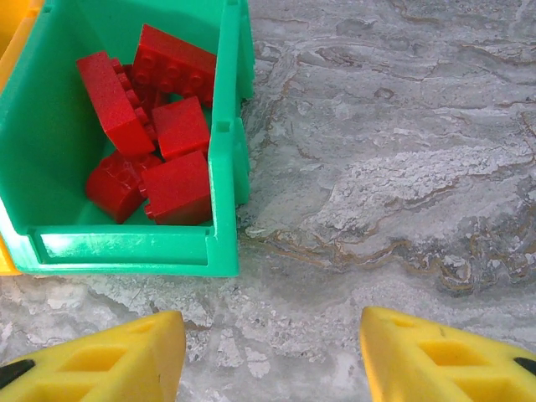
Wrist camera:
How far away is the green container at pixel (56,234) from the hand's fingertips?
Options: 13.2cm | 6.4cm
13.2cm
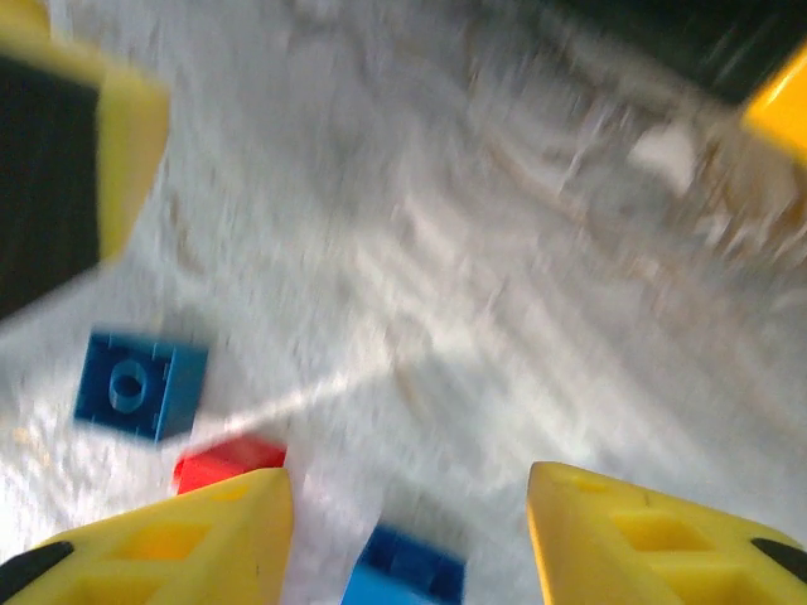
How far away is the blue lego at pixel (141,381) from the hand's fingertips?
Options: 11.0cm | 7.2cm
11.0cm
